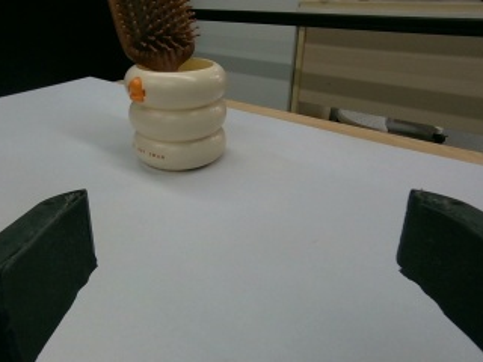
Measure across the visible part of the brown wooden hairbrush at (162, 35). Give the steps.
True size: about 7.7 cm
Endpoints: (118, 35), (195, 35)
Apparent size = 195 - 118 = 77 px
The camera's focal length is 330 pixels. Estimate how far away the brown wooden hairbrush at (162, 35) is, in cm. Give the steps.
Distance from the camera = focal length * true size / apparent size = 330 * 7.7 / 77 = 33.0 cm
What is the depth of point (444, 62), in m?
1.152
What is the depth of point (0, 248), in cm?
6.1
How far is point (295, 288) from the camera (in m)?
0.209
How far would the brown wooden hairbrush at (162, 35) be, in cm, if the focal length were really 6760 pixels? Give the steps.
Distance from the camera = focal length * true size / apparent size = 6760 * 7.7 / 77 = 676.0 cm
